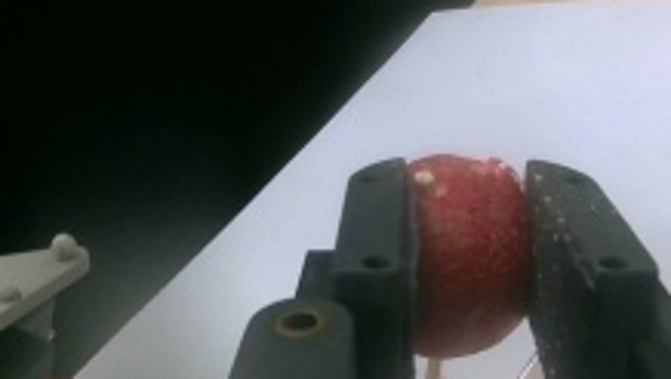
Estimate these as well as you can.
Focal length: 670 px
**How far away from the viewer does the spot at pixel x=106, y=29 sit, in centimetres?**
Somewhere near 103.5 cm.

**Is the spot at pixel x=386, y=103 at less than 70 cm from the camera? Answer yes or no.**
Yes

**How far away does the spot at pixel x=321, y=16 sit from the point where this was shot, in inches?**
Estimated at 43.1 in.

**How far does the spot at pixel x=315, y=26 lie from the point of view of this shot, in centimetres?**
About 109.6 cm from the camera.

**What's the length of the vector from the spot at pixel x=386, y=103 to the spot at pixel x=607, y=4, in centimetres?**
18.0 cm or so.

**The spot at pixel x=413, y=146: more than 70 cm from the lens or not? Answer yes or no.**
No

